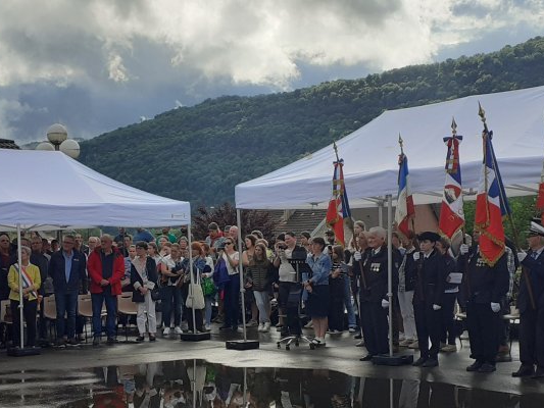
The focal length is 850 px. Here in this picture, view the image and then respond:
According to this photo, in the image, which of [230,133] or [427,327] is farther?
[230,133]

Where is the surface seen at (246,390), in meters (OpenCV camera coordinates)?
(-0.32, 2.31, 10.60)

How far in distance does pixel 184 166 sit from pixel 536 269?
43.5m

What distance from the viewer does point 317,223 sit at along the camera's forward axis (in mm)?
55765

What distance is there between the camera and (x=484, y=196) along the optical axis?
36.6 feet

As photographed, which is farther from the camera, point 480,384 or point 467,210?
point 467,210

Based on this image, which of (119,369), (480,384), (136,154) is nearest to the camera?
(480,384)

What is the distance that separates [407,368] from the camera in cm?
1197

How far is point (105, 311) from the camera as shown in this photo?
18.3 meters

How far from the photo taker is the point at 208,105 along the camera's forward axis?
6344cm

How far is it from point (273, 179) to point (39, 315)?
5774 millimetres

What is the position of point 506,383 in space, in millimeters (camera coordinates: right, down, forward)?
(2897, 2211, 10580)

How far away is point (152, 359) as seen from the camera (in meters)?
13.7

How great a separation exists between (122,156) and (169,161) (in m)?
3.77

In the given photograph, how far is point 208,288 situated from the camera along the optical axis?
1798 centimetres

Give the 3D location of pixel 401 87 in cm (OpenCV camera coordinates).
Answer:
(773, -698, 5108)

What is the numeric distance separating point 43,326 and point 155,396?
7030 mm

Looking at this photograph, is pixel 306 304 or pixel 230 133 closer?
pixel 306 304

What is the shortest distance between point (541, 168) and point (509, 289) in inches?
66.1

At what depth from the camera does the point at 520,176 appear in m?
11.3

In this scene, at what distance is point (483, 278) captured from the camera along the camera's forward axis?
11.3 m

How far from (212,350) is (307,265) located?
219 cm

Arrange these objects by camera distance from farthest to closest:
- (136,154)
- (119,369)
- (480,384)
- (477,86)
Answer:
1. (136,154)
2. (477,86)
3. (119,369)
4. (480,384)
